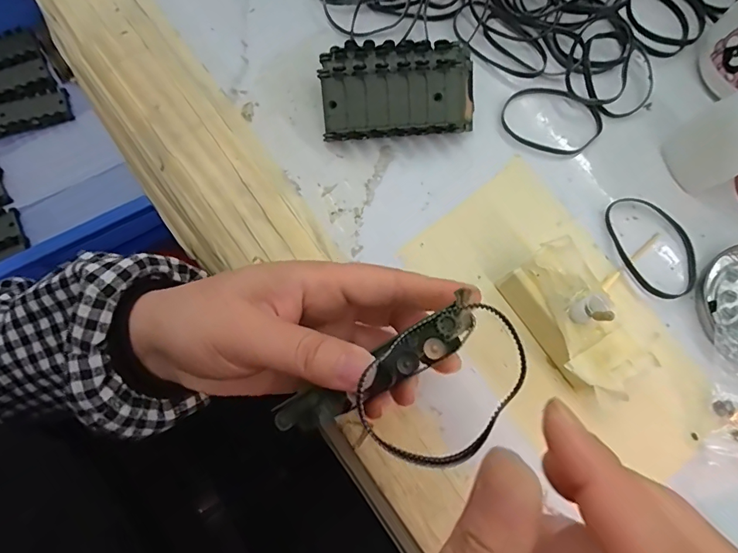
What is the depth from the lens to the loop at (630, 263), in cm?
28.5
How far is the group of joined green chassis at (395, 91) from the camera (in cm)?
28.9
